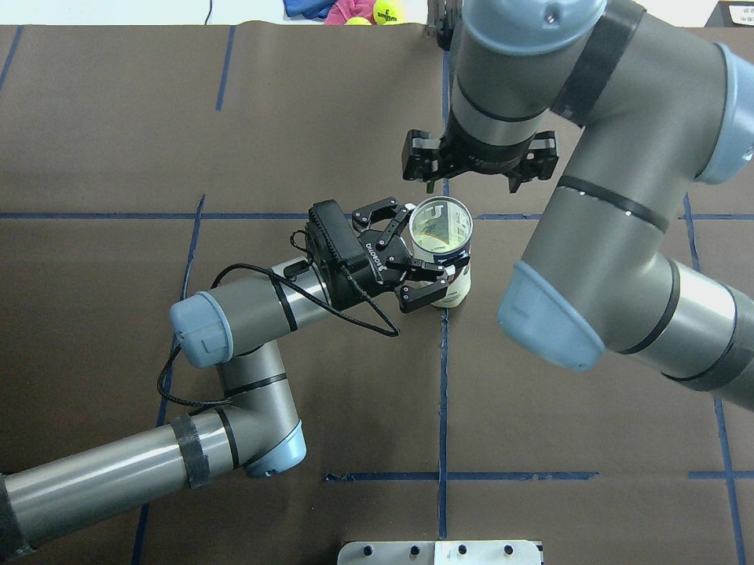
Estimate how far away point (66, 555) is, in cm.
71.1
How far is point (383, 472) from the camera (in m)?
0.759
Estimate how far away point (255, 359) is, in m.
0.652
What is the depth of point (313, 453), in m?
0.764
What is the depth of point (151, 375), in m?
0.804
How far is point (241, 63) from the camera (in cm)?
99.2
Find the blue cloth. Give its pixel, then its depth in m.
(311, 9), 1.173 m
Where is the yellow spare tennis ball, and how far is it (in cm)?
(385, 12), 112.4 cm
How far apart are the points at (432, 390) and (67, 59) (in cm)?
90.6
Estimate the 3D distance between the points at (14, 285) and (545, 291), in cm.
90.2
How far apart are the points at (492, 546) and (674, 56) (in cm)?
62.1
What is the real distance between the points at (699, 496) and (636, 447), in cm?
10.2
